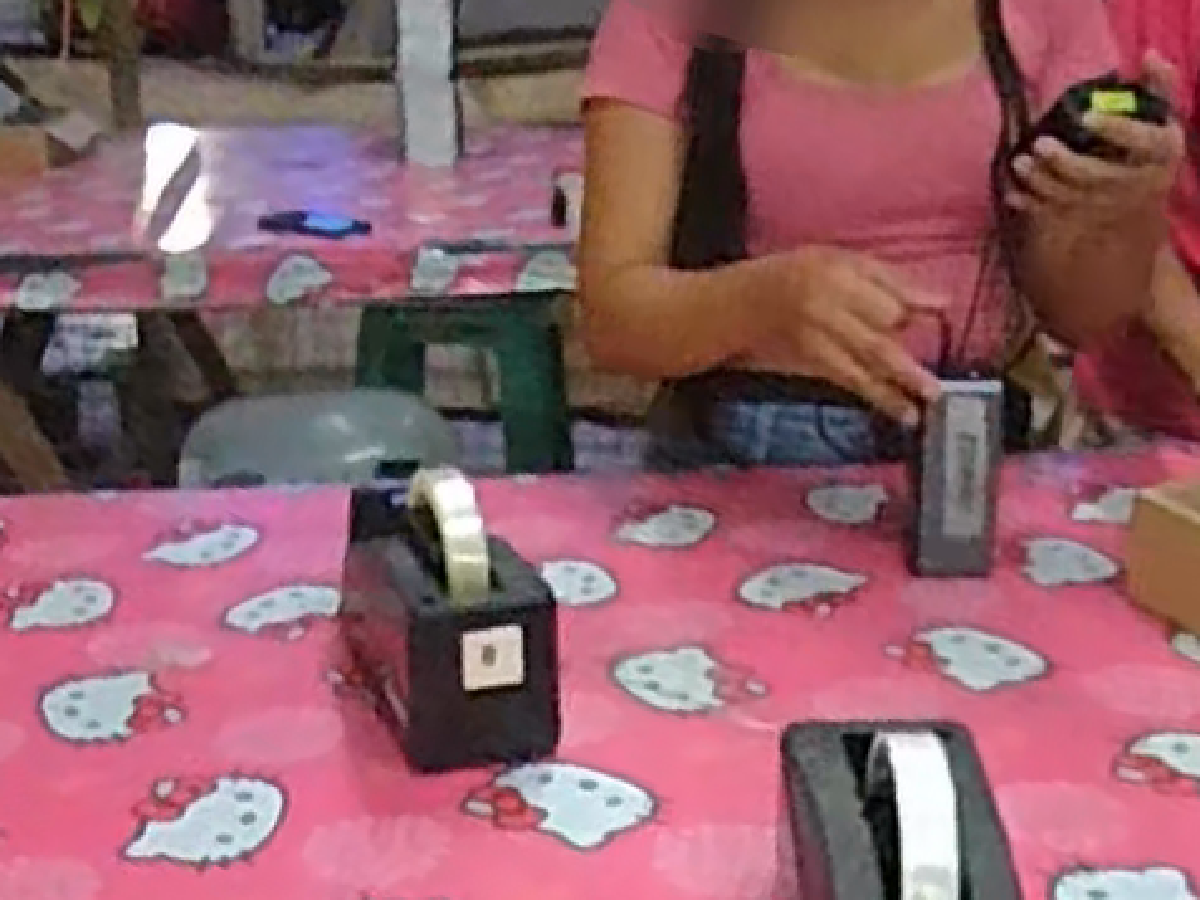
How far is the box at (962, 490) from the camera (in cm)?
103.9
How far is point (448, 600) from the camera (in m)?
0.88
